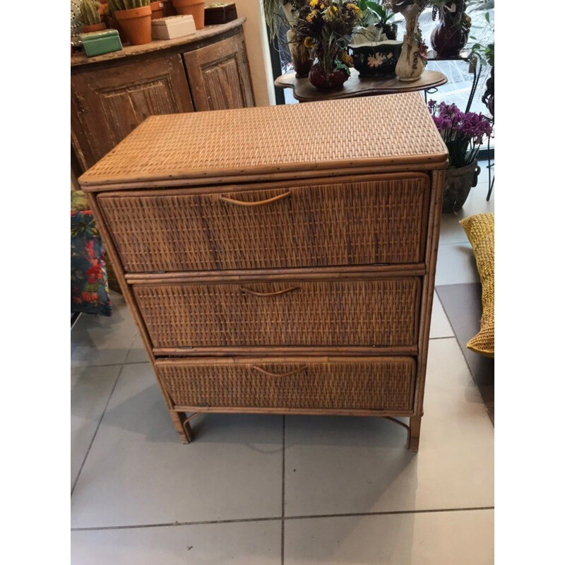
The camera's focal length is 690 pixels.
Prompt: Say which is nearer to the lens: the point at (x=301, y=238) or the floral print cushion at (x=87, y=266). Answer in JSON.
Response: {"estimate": "point at (x=301, y=238)"}

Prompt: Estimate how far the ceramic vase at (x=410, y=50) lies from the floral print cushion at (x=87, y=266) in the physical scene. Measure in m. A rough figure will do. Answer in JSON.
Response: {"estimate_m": 1.2}

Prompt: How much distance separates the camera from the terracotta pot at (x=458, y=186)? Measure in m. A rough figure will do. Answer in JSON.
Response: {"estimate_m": 2.5}

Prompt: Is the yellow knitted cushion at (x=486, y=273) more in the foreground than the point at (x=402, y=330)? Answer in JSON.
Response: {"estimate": false}

